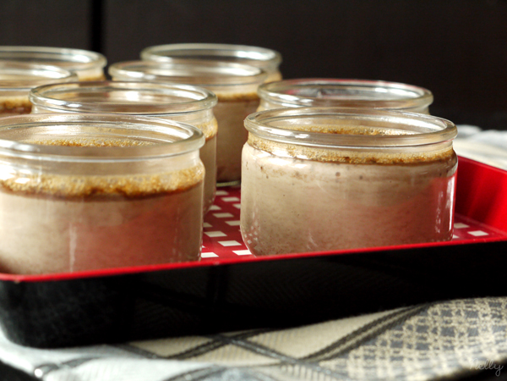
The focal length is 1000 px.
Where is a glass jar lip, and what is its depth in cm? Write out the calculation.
Location: (357, 118)
Edges: (245, 124), (456, 130)
Span in the image = √((456 − 245)² + (130 − 124)²) = 211 px
True span ≈ 7.6 cm
Depth = focal length × true span ÷ span in the image = 1000 × 7.6 ÷ 211 = 36.0 cm
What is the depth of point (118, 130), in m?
0.346
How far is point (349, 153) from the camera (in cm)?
33.6
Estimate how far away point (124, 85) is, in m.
0.412
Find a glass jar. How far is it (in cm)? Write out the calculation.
Location: (346, 180)
Edges: (241, 185), (455, 173)
Span in the image = √((455 − 241)² + (185 − 173)²) = 214 px
True span ≈ 7.3 cm
Depth = focal length × true span ÷ span in the image = 1000 × 7.3 ÷ 214 = 34.1 cm
